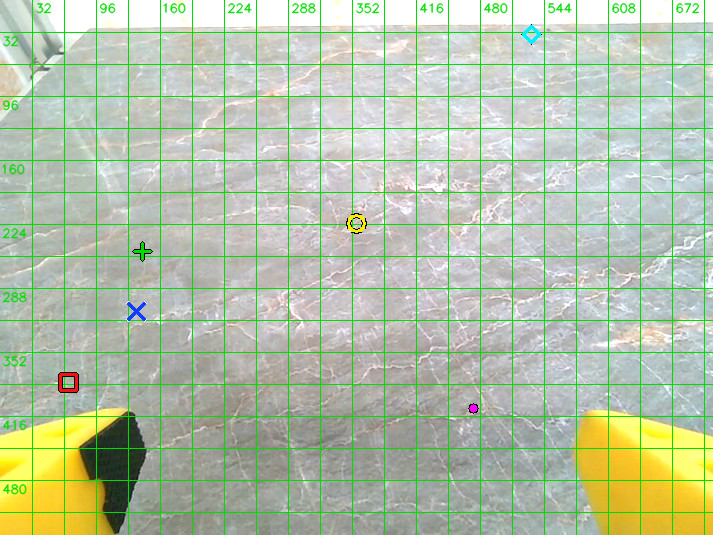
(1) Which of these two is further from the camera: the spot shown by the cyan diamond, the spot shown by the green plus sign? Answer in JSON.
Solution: {"estimate": "spot shown by the cyan diamond"}
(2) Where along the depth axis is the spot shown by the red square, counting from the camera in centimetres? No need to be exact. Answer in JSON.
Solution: {"estimate_cm": 18}
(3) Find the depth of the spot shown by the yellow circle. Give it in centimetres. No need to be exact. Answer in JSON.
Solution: {"estimate_cm": 23}
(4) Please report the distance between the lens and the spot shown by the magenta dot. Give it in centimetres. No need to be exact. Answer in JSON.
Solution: {"estimate_cm": 17}
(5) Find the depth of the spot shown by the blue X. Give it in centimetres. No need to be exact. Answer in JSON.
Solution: {"estimate_cm": 20}
